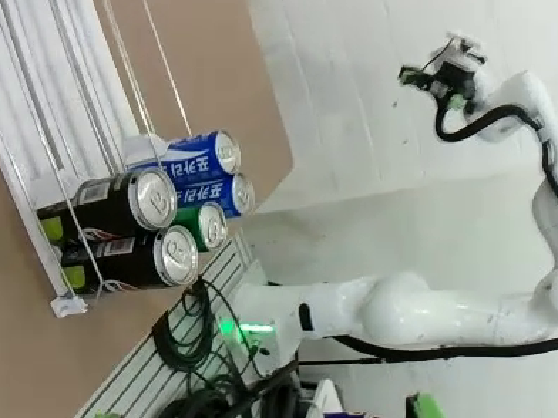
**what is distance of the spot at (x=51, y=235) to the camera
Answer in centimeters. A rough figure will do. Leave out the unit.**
46

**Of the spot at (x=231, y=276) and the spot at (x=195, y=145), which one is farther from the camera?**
spot at (x=231, y=276)

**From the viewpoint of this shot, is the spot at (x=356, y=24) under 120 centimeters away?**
no

